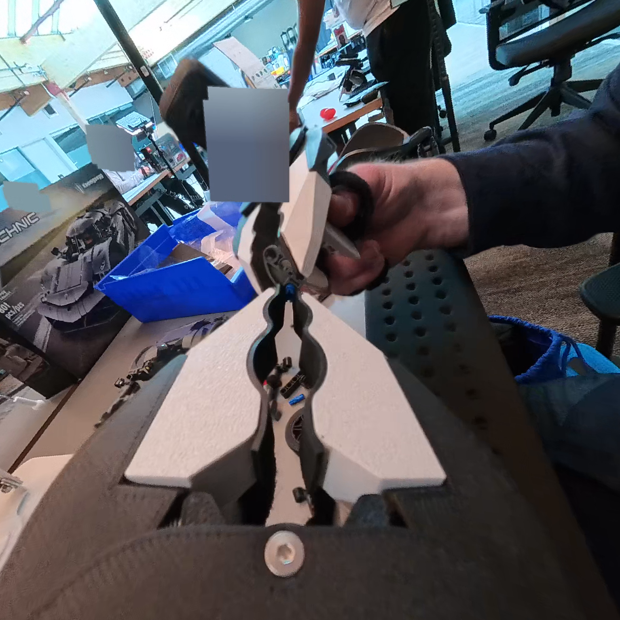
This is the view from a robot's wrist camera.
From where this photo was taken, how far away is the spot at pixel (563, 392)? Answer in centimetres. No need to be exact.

35 cm.

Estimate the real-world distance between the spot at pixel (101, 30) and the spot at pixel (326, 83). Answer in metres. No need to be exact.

The distance is about 4.87 m.

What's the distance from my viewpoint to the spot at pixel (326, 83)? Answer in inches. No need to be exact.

Around 92 in.

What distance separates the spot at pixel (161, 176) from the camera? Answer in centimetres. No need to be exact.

About 274 cm from the camera.

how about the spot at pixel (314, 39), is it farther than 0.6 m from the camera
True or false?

True.

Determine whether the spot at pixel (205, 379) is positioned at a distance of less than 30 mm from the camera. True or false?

False.

